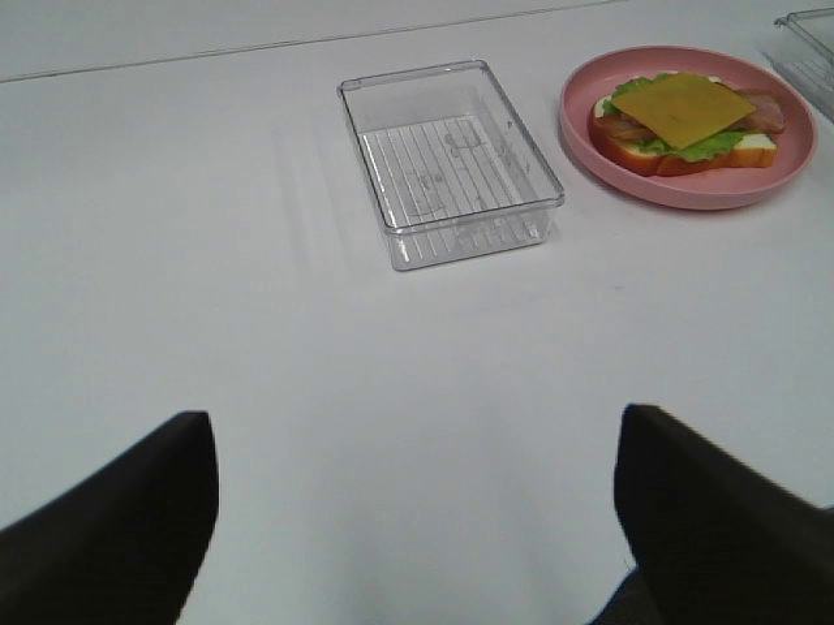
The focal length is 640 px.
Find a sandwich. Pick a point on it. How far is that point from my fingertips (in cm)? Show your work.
Where the fingertips would meet: at (414, 452), depth ≈ 12.1 cm
Sandwich: at (673, 123), depth ≈ 53.3 cm
Ahead = object depth − fingertip depth = 53.3 − 12.1 = 41.2 cm
Right of the fingertips ≈ 21.3 cm
Down from the fingertips ≈ -16.4 cm
Distance = √(ahead² + right² + down²) = √(41.2² + 21.3² + (-16.4)²) = 49.2 cm
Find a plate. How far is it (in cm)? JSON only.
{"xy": [717, 189], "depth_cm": 52.3}
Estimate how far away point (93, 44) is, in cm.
68.0
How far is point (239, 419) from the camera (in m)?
0.396
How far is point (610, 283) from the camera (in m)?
0.468
